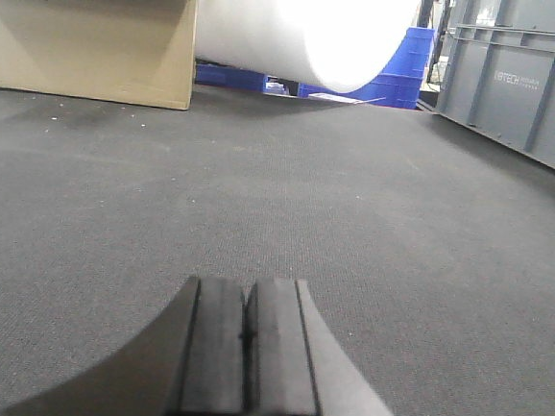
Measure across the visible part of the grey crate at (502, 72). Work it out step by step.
Real size ≈ 22.9 cm
Edges: (495, 138), (507, 29)
Size in the image = √((507 − 495)² + (138 − 29)²) = 110 px
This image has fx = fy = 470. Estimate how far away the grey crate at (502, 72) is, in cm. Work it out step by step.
Depth = focal length × real size / size in the image = 470 × 22.9 / 110 = 97.8 cm
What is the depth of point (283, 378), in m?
0.079
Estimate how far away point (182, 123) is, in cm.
88.1
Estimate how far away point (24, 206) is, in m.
0.483
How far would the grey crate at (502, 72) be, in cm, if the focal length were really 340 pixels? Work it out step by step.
Depth = focal length × real size / size in the image = 340 × 22.9 / 110 = 70.8 cm
